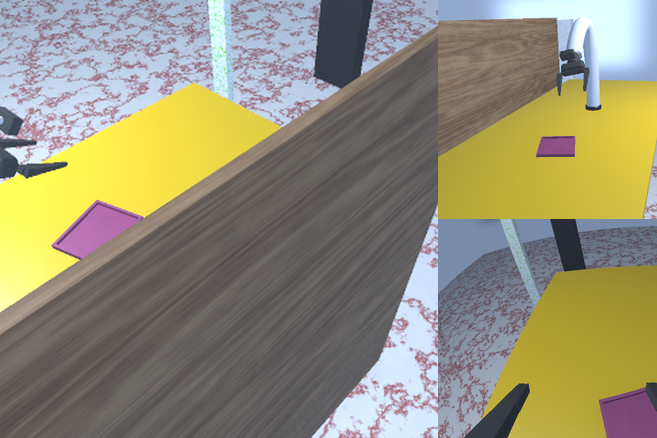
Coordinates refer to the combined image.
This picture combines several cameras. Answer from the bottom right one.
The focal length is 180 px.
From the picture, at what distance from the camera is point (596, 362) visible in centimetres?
40.3

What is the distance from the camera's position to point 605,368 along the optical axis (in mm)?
383

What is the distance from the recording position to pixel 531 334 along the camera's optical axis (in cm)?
55.3

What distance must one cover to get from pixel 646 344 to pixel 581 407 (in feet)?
0.696

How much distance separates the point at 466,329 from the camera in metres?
2.333

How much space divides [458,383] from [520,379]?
1.527 meters

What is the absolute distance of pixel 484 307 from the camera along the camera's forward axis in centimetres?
260.3

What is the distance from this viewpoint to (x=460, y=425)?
1.298 metres

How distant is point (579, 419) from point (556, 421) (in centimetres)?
4.8

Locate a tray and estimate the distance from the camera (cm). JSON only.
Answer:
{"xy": [637, 437], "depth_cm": 25.3}

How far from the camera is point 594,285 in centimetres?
63.5

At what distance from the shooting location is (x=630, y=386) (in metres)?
0.331

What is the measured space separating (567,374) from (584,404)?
87mm

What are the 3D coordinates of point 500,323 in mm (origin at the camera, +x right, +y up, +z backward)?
(-573, 62, -2153)

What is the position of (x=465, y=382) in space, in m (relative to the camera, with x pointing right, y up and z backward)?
(-0.817, -0.518, -1.632)
